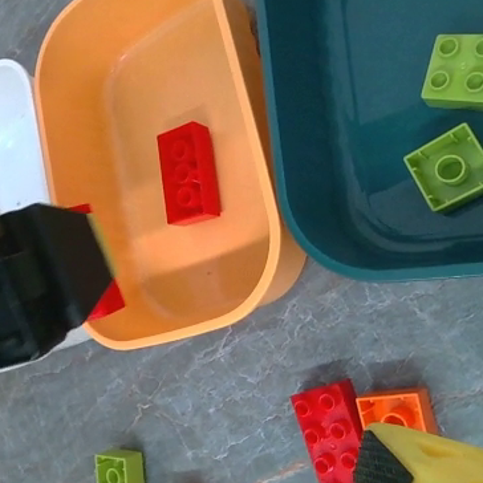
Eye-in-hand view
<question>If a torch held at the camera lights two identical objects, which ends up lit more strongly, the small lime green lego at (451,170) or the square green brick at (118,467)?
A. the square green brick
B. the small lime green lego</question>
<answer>B</answer>
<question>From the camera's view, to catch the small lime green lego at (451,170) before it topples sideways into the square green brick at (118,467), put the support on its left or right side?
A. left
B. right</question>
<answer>A</answer>
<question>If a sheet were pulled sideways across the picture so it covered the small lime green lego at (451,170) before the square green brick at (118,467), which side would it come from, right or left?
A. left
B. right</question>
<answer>B</answer>
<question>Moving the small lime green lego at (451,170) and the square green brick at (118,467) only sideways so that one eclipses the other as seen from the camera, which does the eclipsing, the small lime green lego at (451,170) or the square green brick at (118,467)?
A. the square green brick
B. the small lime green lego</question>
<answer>B</answer>
